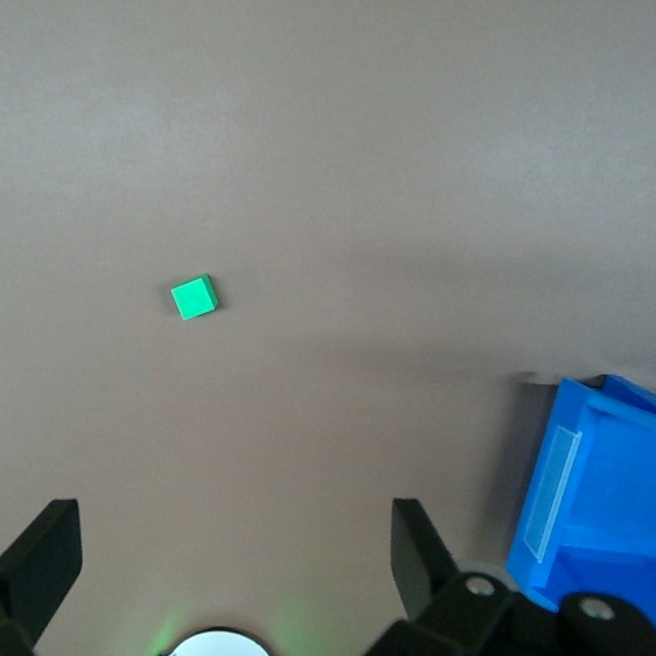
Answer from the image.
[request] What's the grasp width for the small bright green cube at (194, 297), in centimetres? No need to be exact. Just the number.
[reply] 4
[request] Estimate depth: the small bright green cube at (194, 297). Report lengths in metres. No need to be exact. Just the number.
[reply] 0.54
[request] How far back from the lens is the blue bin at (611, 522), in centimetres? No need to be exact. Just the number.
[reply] 62
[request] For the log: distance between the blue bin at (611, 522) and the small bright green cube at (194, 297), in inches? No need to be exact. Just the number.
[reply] 22
